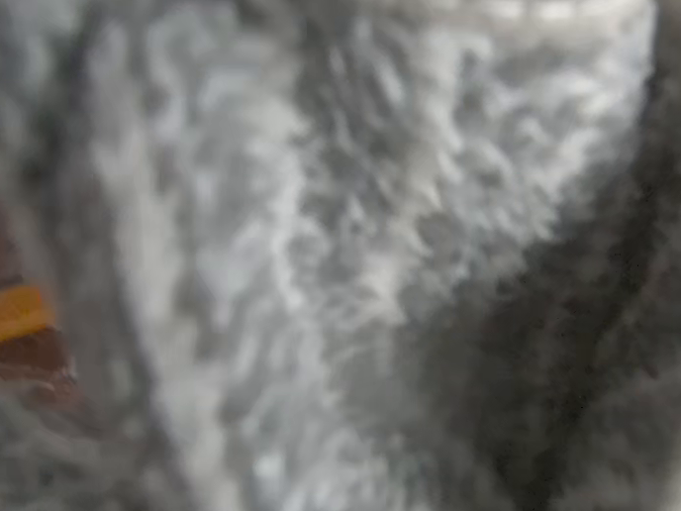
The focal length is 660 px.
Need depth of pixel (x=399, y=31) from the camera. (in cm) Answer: 4.9 centimetres
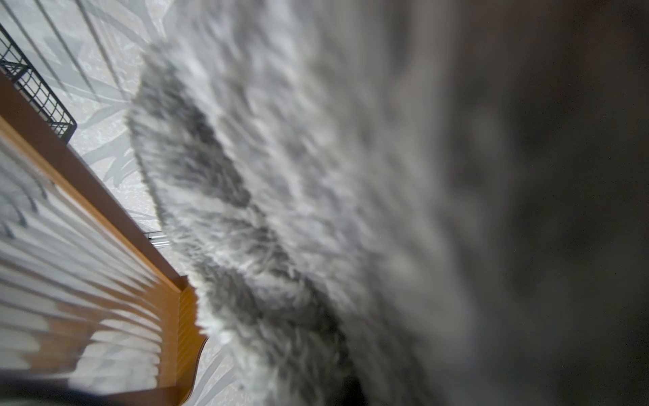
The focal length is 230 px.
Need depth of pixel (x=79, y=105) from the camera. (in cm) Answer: 35.3 centimetres
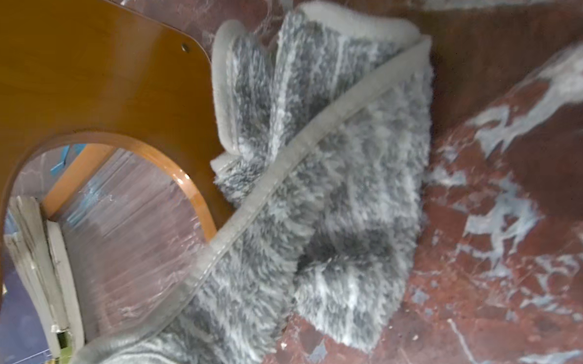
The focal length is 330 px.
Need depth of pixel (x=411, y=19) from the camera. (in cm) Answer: 16.2 centimetres
